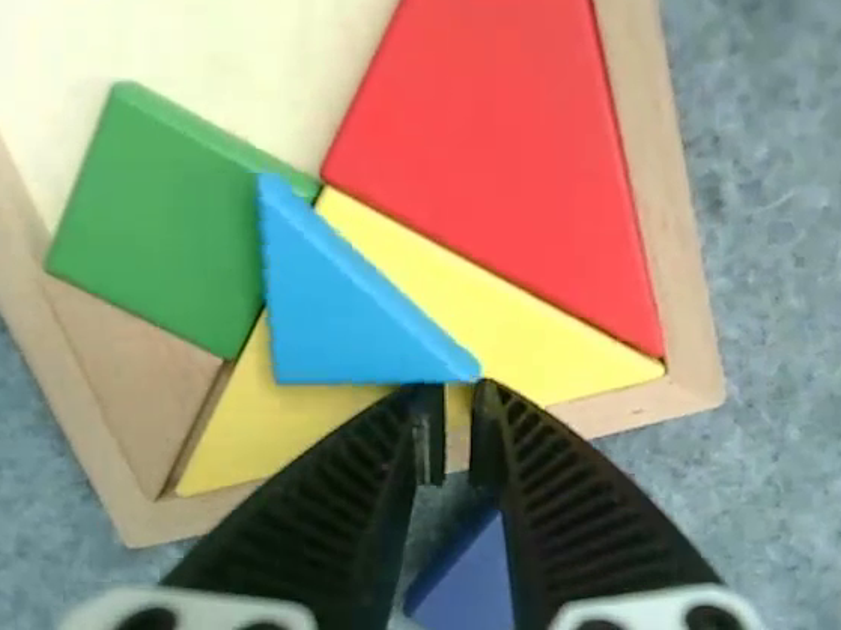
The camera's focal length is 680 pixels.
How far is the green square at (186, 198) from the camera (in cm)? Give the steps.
Real size ≈ 3.6 cm
Edges: (130, 312), (221, 129)
Size in pixels = √((221 − 130)² + (312 − 129)²) = 204 px
Depth = focal length × real size ÷ size in pixels = 680 × 3.6 ÷ 204 = 12.0 cm
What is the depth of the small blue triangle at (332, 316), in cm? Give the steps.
Real size ≈ 2.5 cm
Edges: (275, 378), (376, 269)
Size in pixels = √((376 − 275)² + (378 − 269)²) = 149 px
Depth = focal length × real size ÷ size in pixels = 680 × 2.5 ÷ 149 = 11.4 cm
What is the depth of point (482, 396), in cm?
11.6
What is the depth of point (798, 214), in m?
0.12
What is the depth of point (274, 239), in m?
0.11
